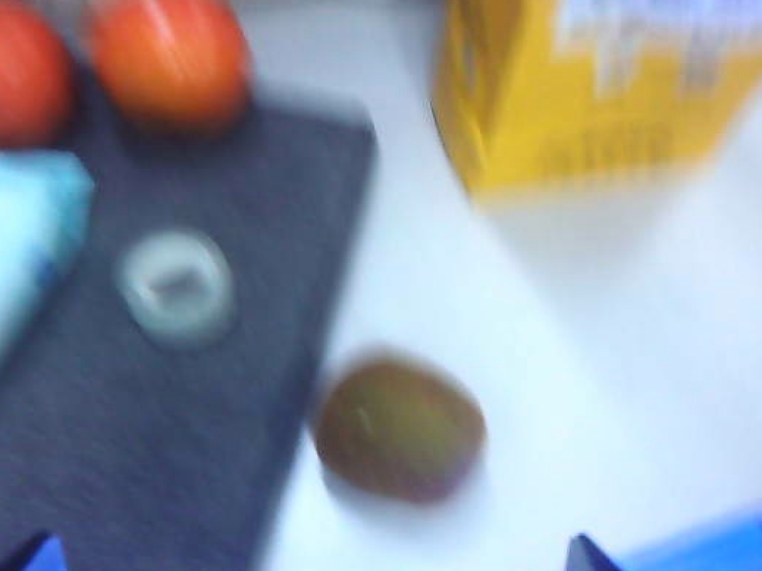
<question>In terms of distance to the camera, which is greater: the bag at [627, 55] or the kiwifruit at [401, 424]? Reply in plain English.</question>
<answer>Given the bag at [627, 55] and the kiwifruit at [401, 424], the farther one from the lens is the bag.</answer>
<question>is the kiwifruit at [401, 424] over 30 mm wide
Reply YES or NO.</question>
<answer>YES.</answer>
